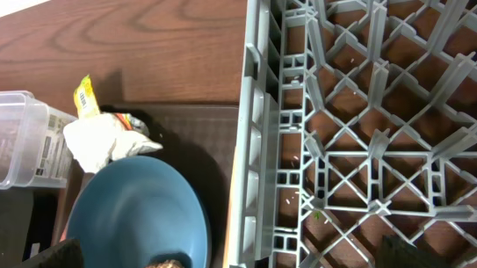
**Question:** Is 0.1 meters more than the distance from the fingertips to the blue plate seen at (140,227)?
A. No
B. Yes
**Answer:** A

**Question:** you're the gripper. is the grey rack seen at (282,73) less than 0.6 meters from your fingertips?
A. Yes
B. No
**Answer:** A

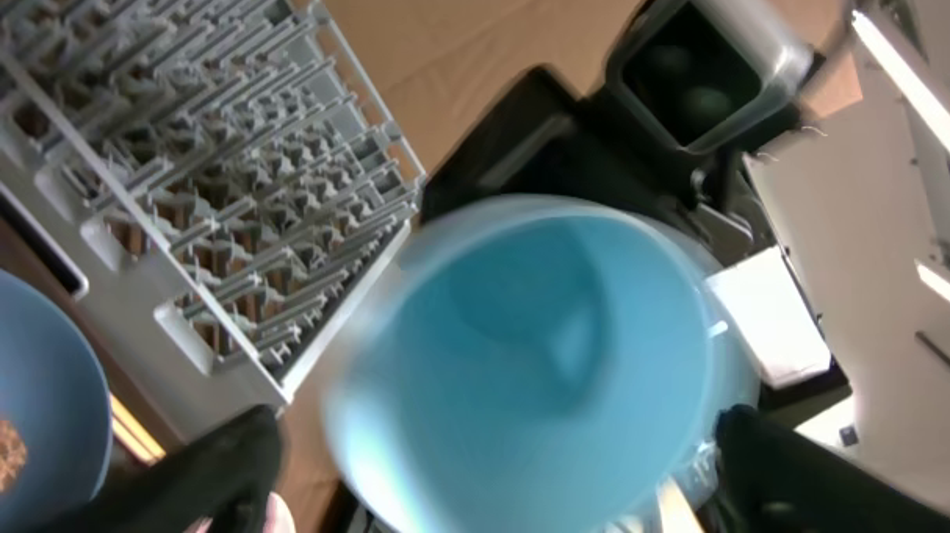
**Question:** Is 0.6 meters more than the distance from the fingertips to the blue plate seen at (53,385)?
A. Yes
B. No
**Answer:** A

